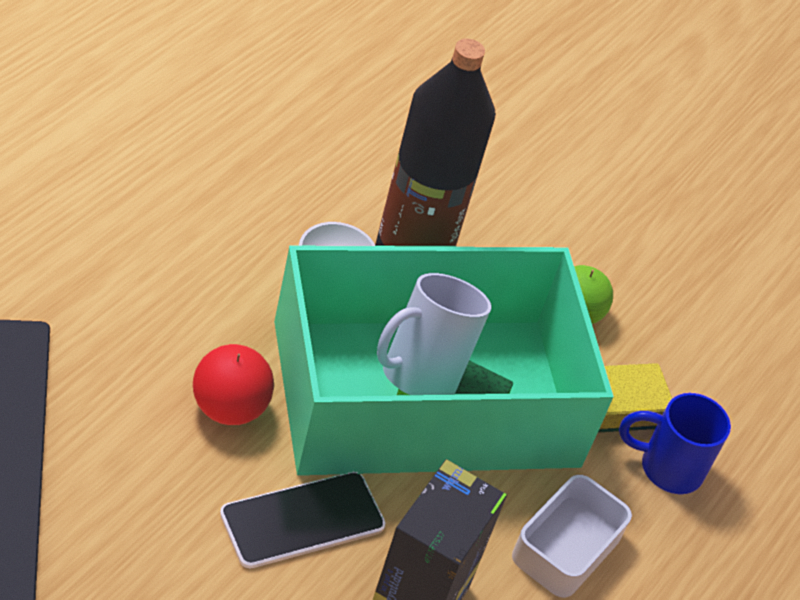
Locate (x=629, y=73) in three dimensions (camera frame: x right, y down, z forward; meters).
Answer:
(0.299, -0.295, 2.180)

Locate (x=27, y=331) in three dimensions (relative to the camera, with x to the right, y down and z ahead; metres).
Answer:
(-0.379, 0.032, 1.704)

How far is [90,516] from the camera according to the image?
158.7 centimetres

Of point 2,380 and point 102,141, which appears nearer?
point 2,380

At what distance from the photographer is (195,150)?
1938 millimetres

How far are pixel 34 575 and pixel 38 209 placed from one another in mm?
473

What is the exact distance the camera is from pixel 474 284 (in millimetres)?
1786

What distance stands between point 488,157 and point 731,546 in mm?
578

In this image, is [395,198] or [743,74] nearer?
[395,198]

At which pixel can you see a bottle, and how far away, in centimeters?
(440, 154), 170.8 centimeters

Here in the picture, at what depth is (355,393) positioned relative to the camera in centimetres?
174.1

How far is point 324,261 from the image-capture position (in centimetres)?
171.9

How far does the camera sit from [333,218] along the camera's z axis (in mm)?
1907

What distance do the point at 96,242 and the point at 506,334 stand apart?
45.8 centimetres

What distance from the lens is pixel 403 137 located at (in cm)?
174.3

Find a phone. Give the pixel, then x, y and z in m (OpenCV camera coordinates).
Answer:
(301, 519), at (-0.095, 0.212, 1.619)

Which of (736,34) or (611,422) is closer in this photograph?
(611,422)

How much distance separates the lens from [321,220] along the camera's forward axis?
6.238 ft

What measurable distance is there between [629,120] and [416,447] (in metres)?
0.652
